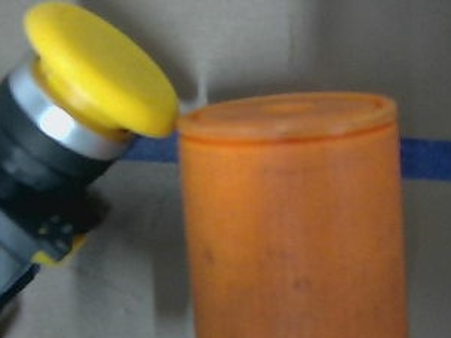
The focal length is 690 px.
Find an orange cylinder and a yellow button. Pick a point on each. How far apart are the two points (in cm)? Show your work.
Orange cylinder: pixel (291, 177), depth ≈ 12.6 cm
Yellow button: pixel (92, 67), depth ≈ 13.6 cm
Gap across the image ≈ 4.4 cm
Depth gap = 13.6 − 12.6 = 1.0 cm
Straight-line distance = √(gap across the image² + depth gap²) = √(4.4² + 1.0²) = 4.5 cm
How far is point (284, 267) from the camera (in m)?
0.13
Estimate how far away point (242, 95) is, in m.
0.17
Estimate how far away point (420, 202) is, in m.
0.17
